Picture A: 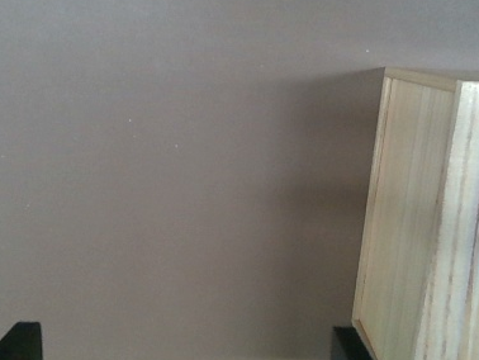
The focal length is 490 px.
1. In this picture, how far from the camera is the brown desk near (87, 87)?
About 23.5 in.
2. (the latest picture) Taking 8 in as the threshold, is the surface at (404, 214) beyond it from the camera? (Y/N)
Y.
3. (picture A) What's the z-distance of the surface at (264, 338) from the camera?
About 27.2 in.
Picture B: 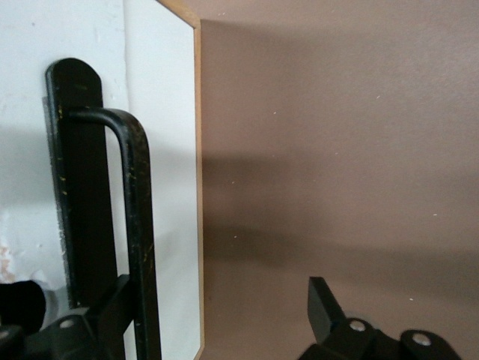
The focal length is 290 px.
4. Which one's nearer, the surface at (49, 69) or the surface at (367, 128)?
The surface at (49, 69).
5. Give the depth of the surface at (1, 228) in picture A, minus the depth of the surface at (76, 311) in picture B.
19.7 in.
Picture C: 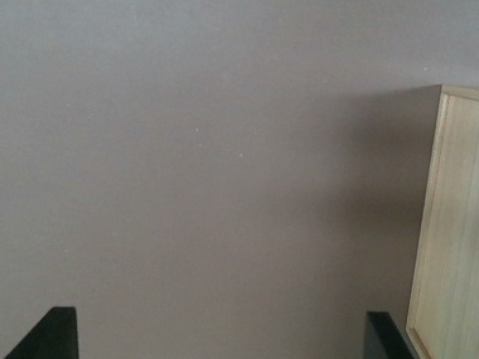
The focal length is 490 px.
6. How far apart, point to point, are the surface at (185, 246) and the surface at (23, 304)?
About 9.9 in.
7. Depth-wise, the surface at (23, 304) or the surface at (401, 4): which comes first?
The surface at (401, 4).
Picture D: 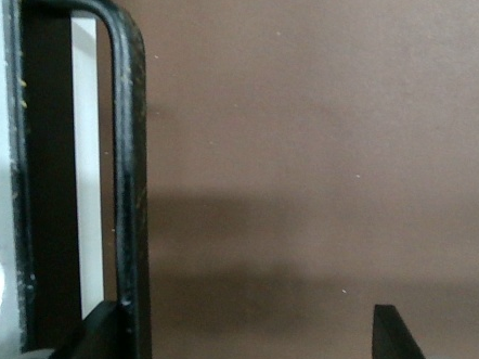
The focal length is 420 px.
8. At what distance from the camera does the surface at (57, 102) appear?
About 6.4 in.
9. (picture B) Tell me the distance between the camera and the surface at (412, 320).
About 10.3 in.
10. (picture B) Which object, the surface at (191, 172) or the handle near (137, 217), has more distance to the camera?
The surface at (191, 172).
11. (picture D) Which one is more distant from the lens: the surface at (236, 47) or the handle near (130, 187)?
The surface at (236, 47).
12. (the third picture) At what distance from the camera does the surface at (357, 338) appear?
About 27.4 in.
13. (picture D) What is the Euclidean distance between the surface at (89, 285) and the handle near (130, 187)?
About 2.8 in.
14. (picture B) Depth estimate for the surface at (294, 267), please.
About 11.2 in.
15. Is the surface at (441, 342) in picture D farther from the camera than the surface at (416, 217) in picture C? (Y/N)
N.
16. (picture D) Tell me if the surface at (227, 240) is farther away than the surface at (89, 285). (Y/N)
Y.
